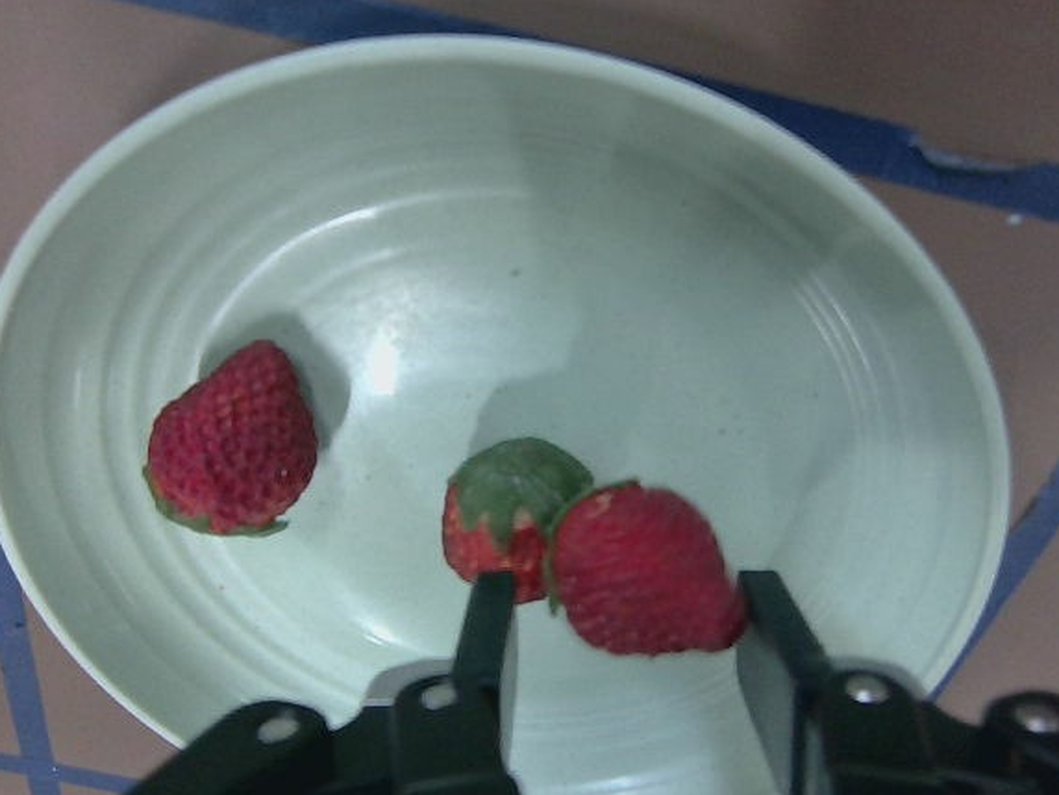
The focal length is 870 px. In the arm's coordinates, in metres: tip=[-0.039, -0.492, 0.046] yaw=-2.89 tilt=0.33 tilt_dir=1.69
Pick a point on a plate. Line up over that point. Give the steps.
Plate: at (497, 239)
Where the gripper would land: (628, 507)
Error right in the picture ≈ -0.024 m
Error up in the picture ≈ 0.062 m
Picture right, in the arm's axes = (cos(yaw), sin(yaw)) = (cos(-2.89), sin(-2.89)) = (-0.969, -0.249)
Picture up, in the arm's axes = (-sin(yaw), cos(yaw)) = (0.249, -0.969)
Move = error right × picture right + error up × picture up = -0.024 × (-0.969, -0.249) + 0.062 × (0.249, -0.969) = (0.039, -0.054) m
New position = tip + move = (-0.039, -0.492) + (0.039, -0.054) = (0.000, -0.546) m
Distance to move = √(0.039² + (-0.054)²) = 0.067 m
Lined up to begin with (within 0.02 m)? 0.067 ≥ 0.02, so no
